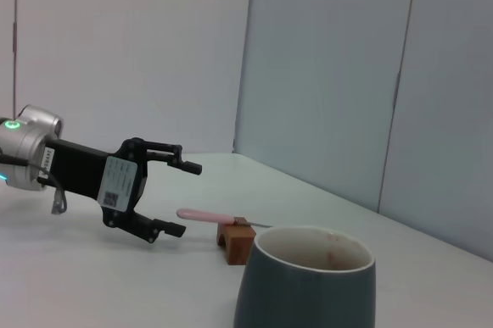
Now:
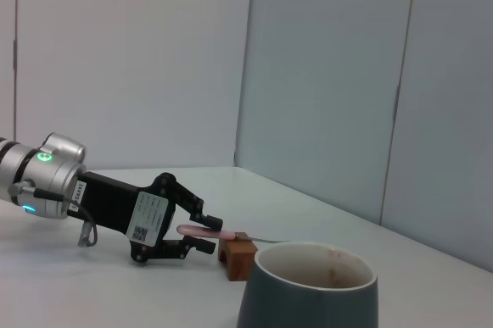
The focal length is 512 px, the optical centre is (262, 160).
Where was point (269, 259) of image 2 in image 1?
[268, 241]
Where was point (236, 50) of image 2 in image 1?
[236, 36]
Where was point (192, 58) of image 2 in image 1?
[191, 44]
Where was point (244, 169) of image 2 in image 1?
[243, 155]
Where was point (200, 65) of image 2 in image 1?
[200, 51]
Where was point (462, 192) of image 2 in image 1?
[460, 180]
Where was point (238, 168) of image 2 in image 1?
[237, 154]
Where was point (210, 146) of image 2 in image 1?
[209, 132]
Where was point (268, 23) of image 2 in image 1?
[269, 9]
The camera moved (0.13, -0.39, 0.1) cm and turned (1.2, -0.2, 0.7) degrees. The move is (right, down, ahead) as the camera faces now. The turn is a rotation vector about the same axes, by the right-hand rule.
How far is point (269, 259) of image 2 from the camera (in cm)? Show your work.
Same point in image 1: (268, 241)
Lens distortion: small
Without the rotation = (268, 241) rotated by (-1.2, 0.2, -0.7) degrees = (271, 252)
Shift in y = 252 - 259 = -7 px, too small to triangulate
Depth by eye ≈ 34.2 cm
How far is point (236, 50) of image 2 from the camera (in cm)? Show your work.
Same point in image 1: (236, 36)
Lens distortion: small
Without the rotation = (236, 36) rotated by (-1.2, 0.2, -0.7) degrees = (236, 48)
Shift in y = 48 - 50 = -2 px, too small to triangulate
Depth by eye ≈ 99.3 cm
